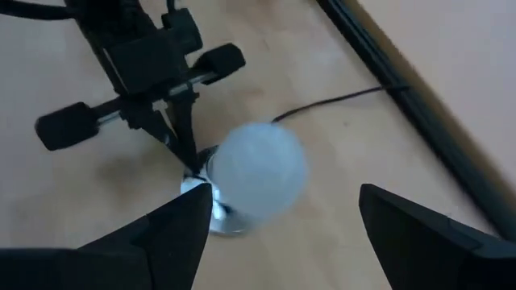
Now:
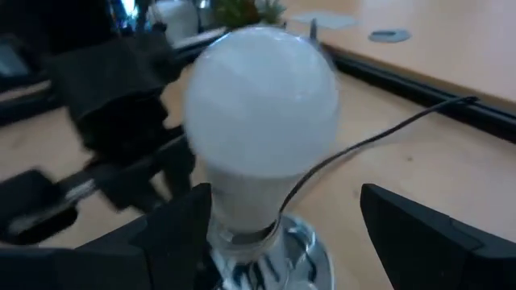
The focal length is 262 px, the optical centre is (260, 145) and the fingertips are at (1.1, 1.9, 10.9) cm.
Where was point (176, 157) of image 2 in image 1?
[183, 97]
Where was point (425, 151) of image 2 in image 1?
[358, 120]
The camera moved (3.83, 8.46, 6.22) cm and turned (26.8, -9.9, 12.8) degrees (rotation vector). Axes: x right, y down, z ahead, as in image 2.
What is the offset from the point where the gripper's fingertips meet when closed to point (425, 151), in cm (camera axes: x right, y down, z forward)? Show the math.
Same point in image 1: (358, 120)
Lens distortion: small
Corrected for the turn = (358, 120) rotated by (-26.8, 9.9, -12.8) degrees = (426, 219)
Disparity in y = 219 - 151 = 68 px
Pixels from centre = 219 - 145 = 74 px
Depth = (focal length × move down - pixels from centre × move ahead) / disparity = (262 × 8.46 - 74 × 6.22) / 68 = (2216.52 - 460.28) / 68 = 1756.24 / 68 = 25.8 cm
Right of the camera = (x - centre x) × depth / focal length = (425 - 260) × 25.8 / 262 = 16.2 cm
Down from the camera = (y - centre y) × depth / focal length = (151 - 145) × 25.8 / 262 = 0.6 cm
Offset = (right, down, depth) - fingertips = (16.2, 0.6, 25.8) - (1.1, 1.9, 10.9) = (15.1, -1.3, 14.9) cm
If I closed now, would that point be between the fingertips? no
